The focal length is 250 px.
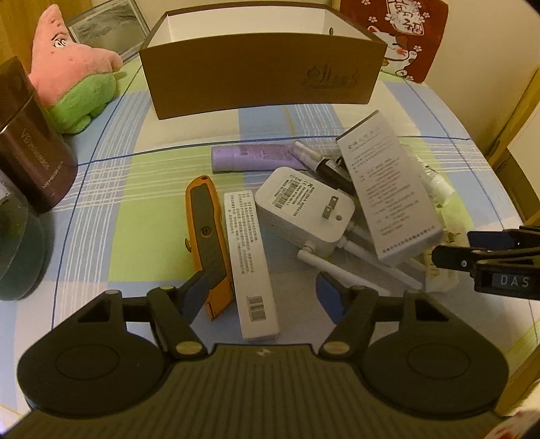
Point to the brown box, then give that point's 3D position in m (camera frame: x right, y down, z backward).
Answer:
(260, 81), at (-0.004, -0.183, -0.311)

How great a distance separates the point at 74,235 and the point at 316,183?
0.907 ft

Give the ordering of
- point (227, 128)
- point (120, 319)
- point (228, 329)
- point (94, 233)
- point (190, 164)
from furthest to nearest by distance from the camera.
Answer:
point (227, 128), point (190, 164), point (94, 233), point (228, 329), point (120, 319)

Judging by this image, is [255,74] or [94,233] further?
[255,74]

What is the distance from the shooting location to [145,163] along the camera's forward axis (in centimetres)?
28.9

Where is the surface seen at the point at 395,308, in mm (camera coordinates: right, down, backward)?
(50, 36, -82)

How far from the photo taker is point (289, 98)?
0.344 metres

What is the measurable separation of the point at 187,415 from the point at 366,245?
0.232m

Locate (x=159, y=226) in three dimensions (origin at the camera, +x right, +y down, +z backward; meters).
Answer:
(-0.108, 0.012, -0.244)

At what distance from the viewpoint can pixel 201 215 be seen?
0.231 m

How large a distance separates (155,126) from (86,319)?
12.69 inches

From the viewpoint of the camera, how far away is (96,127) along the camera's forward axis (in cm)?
33.0

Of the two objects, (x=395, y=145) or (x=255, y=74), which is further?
(x=255, y=74)

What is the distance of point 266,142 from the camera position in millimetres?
312

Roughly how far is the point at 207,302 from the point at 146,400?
0.155 metres

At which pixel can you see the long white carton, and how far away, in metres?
(250, 260), 0.186 metres

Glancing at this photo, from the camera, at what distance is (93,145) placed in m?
0.308

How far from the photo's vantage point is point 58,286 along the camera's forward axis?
19.7 cm

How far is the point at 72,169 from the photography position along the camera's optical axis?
0.270 m
